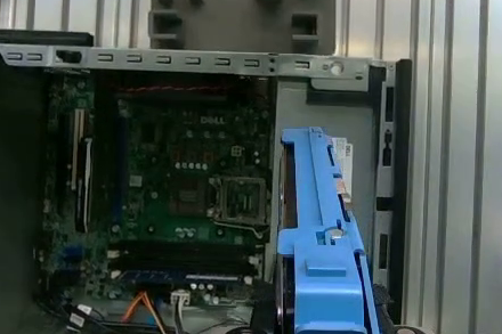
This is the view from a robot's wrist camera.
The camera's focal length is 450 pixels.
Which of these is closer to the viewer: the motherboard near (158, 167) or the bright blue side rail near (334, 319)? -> The bright blue side rail.
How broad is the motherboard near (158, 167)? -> 24.3 cm.
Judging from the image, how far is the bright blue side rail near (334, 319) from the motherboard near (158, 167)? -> 40.2 cm.
